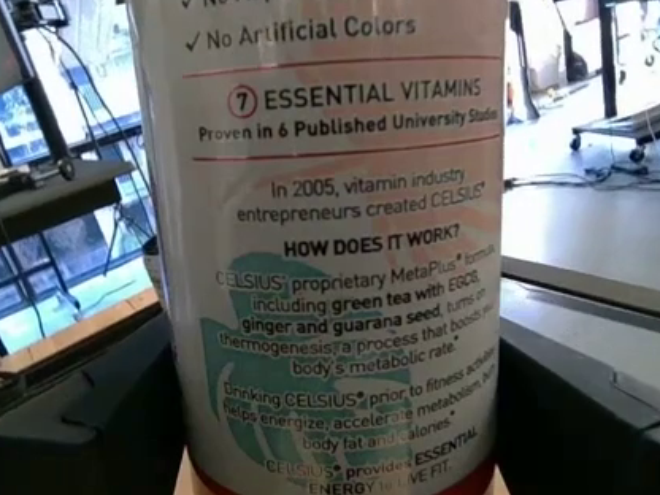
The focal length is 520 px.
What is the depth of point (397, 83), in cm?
6.5
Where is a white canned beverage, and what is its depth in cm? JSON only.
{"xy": [321, 54], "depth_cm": 6.3}
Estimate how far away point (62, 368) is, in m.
0.568
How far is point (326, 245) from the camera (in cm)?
6.8
